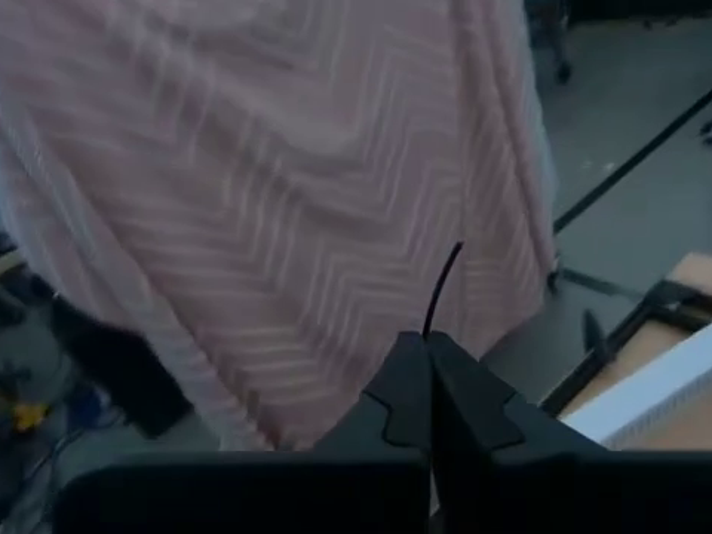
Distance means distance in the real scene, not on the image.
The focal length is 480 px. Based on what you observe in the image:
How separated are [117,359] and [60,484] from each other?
1.906 feet

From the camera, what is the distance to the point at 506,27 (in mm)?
1189

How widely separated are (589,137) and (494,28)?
2.077 m

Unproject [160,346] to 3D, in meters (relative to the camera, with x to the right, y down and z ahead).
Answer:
(-0.374, 0.153, 0.947)

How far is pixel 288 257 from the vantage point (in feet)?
3.465

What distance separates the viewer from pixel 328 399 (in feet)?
3.955

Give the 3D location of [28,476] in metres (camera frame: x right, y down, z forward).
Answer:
(-1.330, 0.857, 2.020)

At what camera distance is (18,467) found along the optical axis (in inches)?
81.03

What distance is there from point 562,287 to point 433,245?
911mm

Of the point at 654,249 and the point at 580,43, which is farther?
the point at 580,43

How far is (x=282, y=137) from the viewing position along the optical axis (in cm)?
95.8

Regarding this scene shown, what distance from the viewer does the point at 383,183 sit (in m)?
1.133

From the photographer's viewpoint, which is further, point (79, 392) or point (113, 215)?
point (79, 392)

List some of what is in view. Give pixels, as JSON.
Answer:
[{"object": "thin dark stick", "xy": [438, 289]}]

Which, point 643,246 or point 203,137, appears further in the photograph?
point 643,246

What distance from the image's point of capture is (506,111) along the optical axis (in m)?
1.270

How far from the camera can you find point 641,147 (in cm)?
258.8

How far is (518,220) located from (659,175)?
1.448 m
